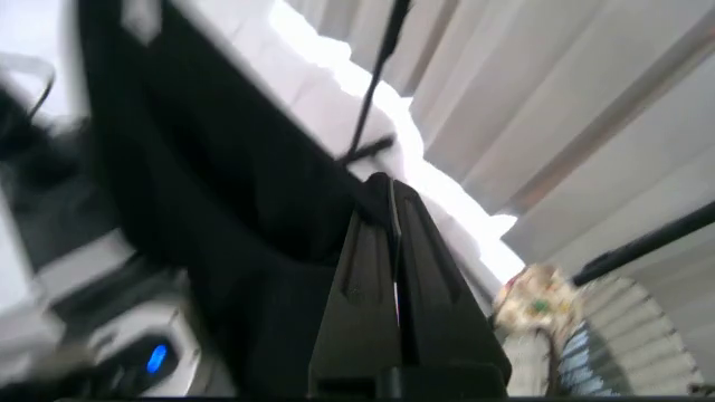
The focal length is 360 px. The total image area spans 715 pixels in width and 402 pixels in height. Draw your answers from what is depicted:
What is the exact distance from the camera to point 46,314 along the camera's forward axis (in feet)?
1.540

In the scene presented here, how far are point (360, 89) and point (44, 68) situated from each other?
44.14 inches

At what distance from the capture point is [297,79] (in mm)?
1505

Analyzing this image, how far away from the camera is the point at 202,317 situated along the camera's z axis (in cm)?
48.8

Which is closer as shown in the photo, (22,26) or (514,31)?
(514,31)

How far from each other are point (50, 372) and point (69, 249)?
6.39 inches

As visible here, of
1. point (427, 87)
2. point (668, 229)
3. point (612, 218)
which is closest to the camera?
point (668, 229)

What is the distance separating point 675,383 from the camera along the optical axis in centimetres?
67.6

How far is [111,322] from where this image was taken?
1.569ft

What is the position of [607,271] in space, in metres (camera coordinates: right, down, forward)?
(0.488, 0.142, 0.690)

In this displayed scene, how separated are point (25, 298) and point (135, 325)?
153mm

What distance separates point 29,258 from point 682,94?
1.215 metres

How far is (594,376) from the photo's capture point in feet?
2.768

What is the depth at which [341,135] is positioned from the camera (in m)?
1.391

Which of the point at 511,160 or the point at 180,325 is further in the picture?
the point at 511,160

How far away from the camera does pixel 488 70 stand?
1.072 m

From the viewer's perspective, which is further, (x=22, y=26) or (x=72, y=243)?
(x=22, y=26)

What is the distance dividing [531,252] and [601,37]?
664mm

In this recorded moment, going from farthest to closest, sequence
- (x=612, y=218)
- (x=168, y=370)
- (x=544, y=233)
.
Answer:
(x=544, y=233), (x=612, y=218), (x=168, y=370)

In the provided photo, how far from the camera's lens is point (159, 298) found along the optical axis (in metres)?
0.498

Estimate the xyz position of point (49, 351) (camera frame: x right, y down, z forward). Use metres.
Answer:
(-0.375, 0.189, 0.440)

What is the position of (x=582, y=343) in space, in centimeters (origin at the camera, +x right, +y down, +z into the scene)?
(55.6, 35.3, 86.9)

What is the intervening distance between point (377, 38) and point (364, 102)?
509 millimetres
